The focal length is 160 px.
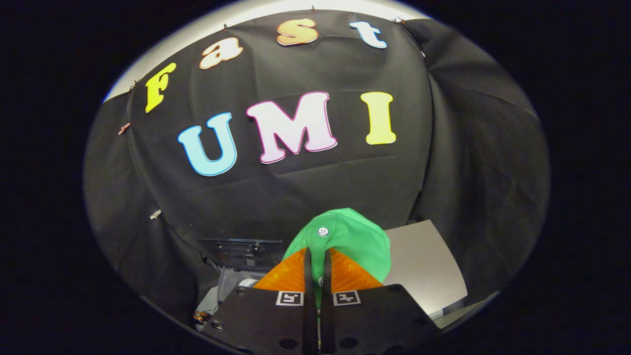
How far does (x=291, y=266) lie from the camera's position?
0.103 metres

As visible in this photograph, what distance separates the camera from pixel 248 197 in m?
0.752

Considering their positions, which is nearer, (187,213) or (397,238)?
(397,238)

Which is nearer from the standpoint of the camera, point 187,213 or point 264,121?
point 264,121

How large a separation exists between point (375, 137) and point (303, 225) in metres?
0.646

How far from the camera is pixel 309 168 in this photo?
0.728m

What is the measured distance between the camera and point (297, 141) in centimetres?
66.0

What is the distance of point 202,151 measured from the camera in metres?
0.603

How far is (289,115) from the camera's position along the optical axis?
599 mm

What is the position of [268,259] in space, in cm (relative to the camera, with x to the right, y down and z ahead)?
(-17.0, 28.8, 46.5)

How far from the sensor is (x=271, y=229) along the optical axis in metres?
0.867

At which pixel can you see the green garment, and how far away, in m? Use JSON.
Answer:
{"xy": [352, 241], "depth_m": 0.137}

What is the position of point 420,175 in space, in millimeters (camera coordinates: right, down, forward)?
(562, -57, 776)

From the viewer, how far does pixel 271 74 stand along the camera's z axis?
49.5 centimetres

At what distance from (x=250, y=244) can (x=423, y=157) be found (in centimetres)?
89.6

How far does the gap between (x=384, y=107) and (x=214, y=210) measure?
1.061 m

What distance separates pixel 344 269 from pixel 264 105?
2.235 feet

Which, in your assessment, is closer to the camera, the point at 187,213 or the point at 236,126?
the point at 236,126
